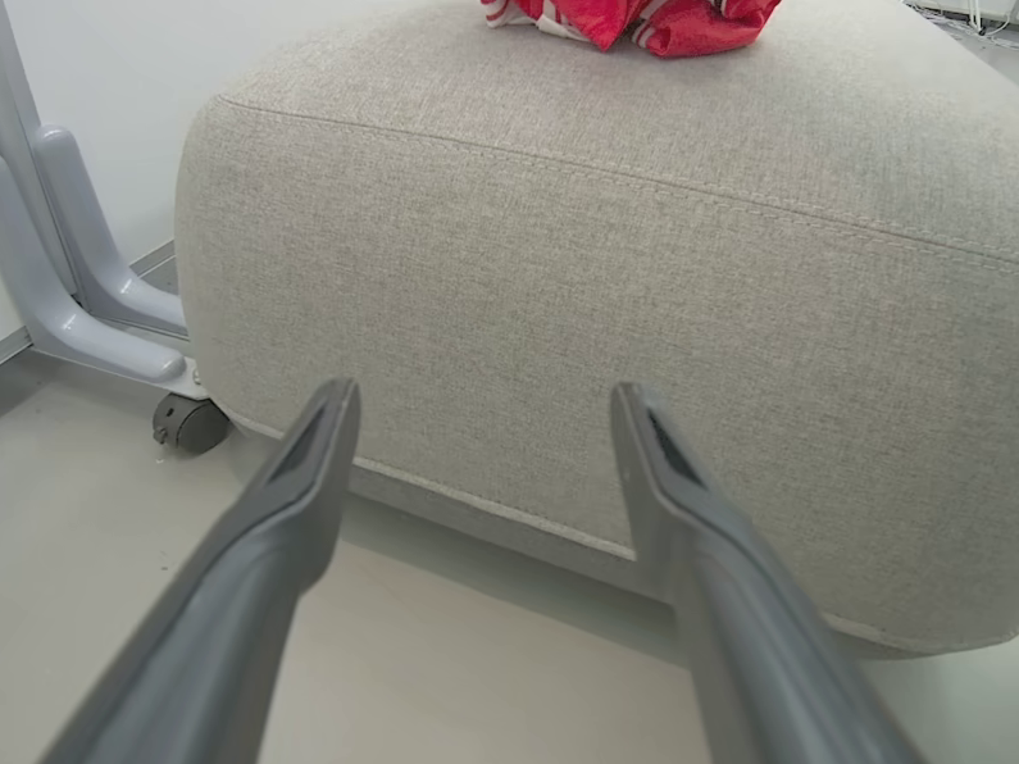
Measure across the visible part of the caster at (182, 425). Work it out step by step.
Actual size ≈ 6.2 cm
Endpoints: (152, 419), (228, 434)
Size in the image = √((228 − 152)² + (434 − 419)²) = 77 px
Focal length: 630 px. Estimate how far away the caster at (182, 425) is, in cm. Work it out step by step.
Distance from the camera = focal length × actual size ÷ size in the image = 630 × 6.2 ÷ 77 = 50.7 cm
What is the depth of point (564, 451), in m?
0.33
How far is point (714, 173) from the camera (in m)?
0.27
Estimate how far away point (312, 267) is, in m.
0.33
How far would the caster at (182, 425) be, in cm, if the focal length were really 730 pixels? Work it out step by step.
Distance from the camera = focal length × actual size ÷ size in the image = 730 × 6.2 ÷ 77 = 58.8 cm
